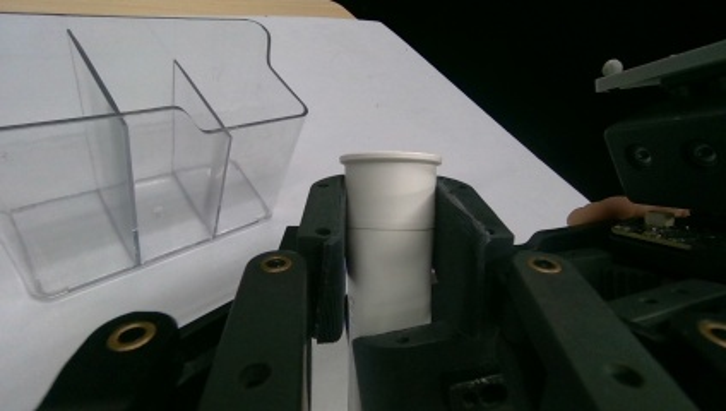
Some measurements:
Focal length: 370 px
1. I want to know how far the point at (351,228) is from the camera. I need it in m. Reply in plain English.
The point at (351,228) sits 0.096 m from the camera.
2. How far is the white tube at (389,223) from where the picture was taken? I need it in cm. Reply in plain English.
The camera is separated from the white tube at (389,223) by 9.2 cm.
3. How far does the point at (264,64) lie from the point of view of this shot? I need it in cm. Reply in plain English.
From the lens, the point at (264,64) is about 19.9 cm away.
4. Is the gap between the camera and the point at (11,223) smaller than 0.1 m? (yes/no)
no
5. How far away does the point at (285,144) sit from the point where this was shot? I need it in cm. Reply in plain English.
The point at (285,144) has a depth from the camera of 19.2 cm.
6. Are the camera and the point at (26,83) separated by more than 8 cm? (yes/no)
yes
